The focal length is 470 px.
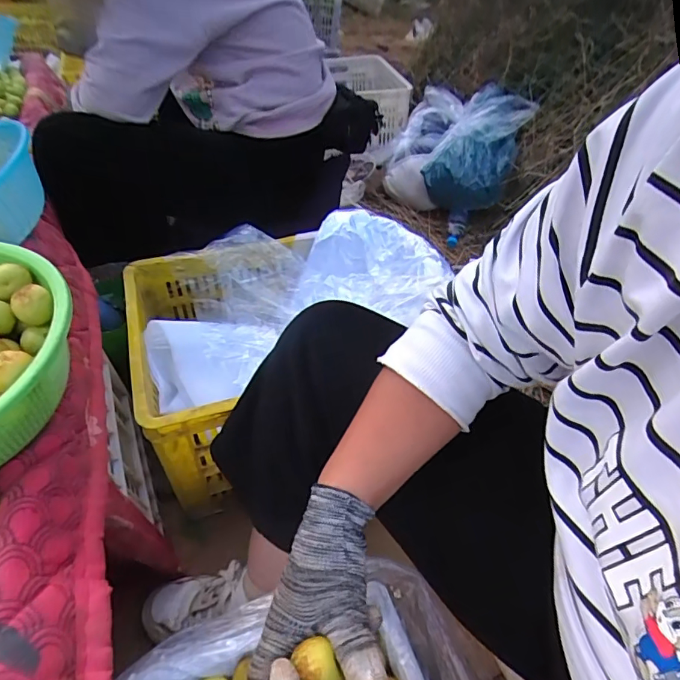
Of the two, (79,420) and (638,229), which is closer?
(638,229)

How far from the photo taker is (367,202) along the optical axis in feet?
4.839

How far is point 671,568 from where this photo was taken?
0.204 meters

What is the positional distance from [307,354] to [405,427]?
6.57 inches

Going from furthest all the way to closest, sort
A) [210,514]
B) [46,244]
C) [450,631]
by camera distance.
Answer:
[210,514]
[46,244]
[450,631]

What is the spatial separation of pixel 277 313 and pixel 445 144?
0.812 m

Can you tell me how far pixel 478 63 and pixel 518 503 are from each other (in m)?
1.574

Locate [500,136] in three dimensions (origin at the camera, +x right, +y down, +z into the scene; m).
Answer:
(0.451, -0.571, 1.327)

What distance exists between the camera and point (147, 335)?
0.735 metres

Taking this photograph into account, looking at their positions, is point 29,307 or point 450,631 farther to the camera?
point 450,631

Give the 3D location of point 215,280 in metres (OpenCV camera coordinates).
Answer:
(-0.230, -0.109, 0.868)

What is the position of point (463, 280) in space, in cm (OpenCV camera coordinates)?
(9.6, -4.6, 36.7)

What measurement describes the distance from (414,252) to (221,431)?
0.469m

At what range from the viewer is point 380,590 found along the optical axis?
1.633 ft

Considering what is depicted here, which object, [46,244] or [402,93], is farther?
[402,93]

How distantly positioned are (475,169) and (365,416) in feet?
3.781

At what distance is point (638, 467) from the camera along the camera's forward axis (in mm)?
218

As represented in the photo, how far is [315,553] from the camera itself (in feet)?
1.057

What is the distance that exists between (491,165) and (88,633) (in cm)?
136.7

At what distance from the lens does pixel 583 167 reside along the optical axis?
25.3 centimetres

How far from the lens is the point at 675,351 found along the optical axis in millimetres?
219

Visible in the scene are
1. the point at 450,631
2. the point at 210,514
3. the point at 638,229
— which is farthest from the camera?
the point at 210,514

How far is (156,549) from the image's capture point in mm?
599
